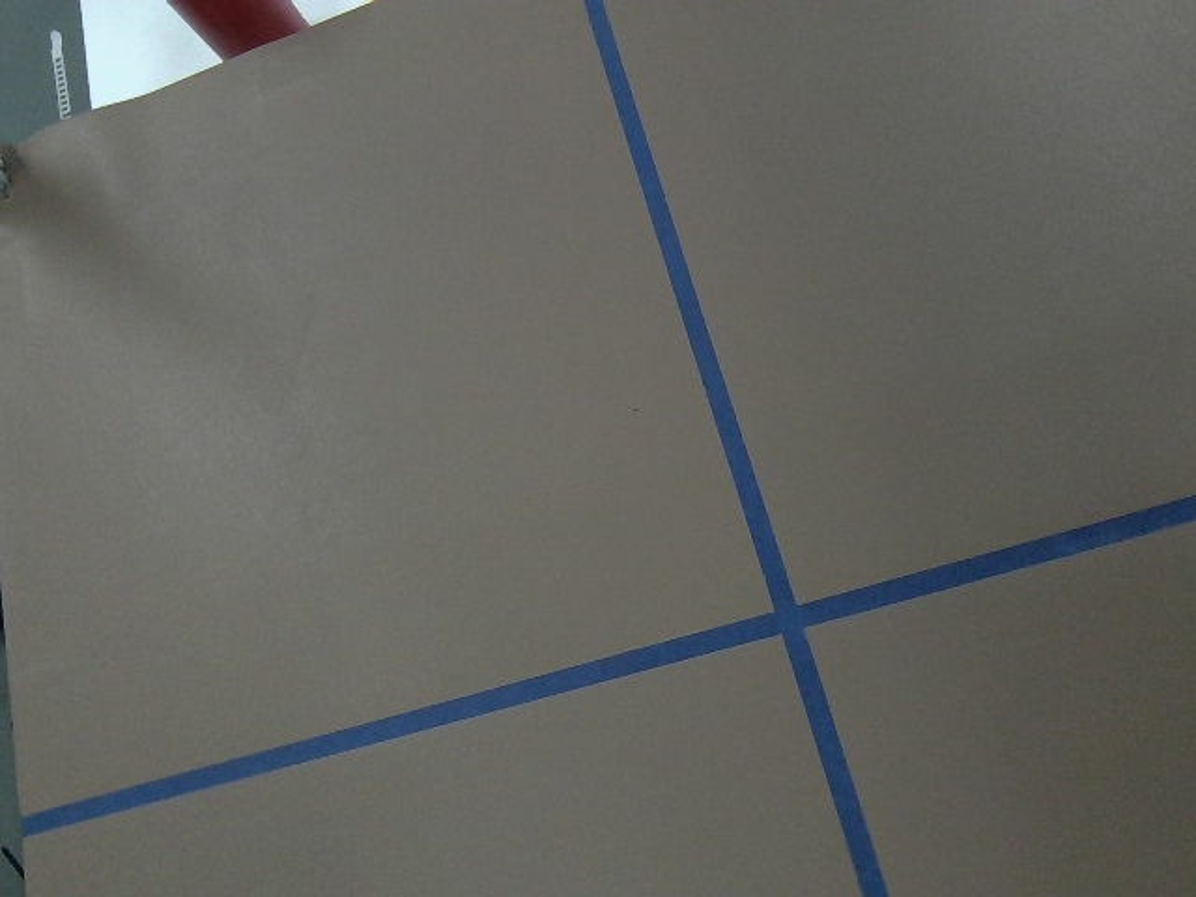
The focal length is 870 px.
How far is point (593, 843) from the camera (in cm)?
36.9
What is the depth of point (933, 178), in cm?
40.5
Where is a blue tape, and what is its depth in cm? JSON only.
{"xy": [669, 653], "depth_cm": 38.0}
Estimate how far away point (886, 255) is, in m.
0.401
